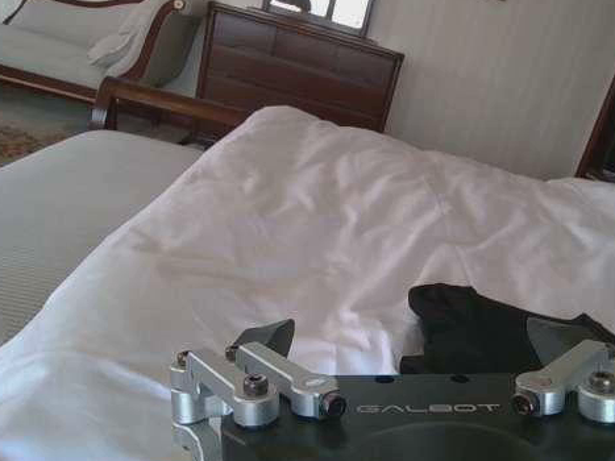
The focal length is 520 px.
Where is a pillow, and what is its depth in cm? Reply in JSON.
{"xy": [111, 46], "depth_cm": 281.6}
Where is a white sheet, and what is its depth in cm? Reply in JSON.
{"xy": [310, 220], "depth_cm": 82.4}
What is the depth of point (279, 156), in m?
1.128
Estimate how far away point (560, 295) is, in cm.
81.9
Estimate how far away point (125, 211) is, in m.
1.092
